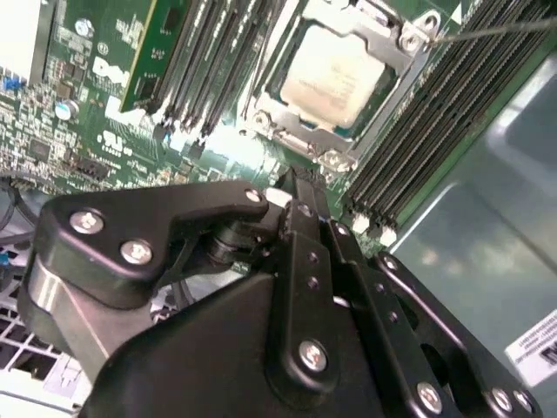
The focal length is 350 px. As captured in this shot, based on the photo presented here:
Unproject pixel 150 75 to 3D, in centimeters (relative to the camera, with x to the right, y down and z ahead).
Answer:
(-5.9, -6.2, 16.1)

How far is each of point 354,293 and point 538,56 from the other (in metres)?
0.169

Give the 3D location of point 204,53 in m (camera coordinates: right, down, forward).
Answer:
(-0.036, -0.077, 0.172)

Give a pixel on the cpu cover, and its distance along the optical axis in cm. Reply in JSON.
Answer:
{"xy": [291, 131], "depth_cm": 18.8}

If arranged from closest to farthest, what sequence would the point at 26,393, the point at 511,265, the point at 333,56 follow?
the point at 511,265
the point at 333,56
the point at 26,393

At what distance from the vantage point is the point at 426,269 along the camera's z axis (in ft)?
0.631

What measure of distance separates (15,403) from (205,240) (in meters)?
0.182

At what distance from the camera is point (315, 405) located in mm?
60

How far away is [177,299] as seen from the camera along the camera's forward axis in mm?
202

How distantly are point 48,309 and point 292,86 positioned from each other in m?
0.144

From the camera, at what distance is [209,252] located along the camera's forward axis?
0.355 feet

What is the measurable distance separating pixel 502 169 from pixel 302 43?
118mm

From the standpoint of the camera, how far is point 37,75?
0.178 meters

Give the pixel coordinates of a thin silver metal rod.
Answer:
[495, 30]

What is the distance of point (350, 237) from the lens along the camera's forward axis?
0.426ft

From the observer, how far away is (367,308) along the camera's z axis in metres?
0.085

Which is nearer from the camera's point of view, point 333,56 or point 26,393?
point 333,56

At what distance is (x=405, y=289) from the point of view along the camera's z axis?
10.8 cm

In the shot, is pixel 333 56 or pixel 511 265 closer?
pixel 511 265
